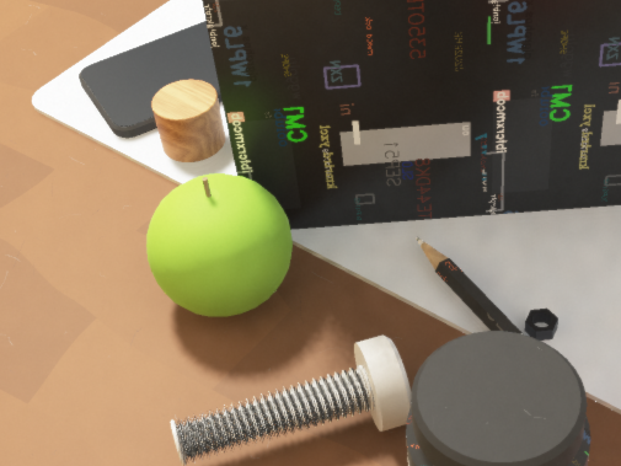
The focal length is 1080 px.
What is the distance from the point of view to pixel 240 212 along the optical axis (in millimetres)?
476

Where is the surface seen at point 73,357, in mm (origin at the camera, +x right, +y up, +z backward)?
(-110, -58, -505)

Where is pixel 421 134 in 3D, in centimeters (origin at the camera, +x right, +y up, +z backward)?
(5.2, 4.6, -50.2)

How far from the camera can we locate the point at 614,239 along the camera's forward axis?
20.39 inches

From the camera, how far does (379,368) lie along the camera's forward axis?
0.434 metres

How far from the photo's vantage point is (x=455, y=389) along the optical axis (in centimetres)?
35.1

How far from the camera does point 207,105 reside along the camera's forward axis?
57.8cm

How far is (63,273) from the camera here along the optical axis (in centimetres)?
54.5

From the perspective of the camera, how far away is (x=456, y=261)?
518 mm

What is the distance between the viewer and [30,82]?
66.8cm

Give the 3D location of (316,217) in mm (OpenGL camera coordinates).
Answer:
(3, 8, -539)

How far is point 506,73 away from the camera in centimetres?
47.7
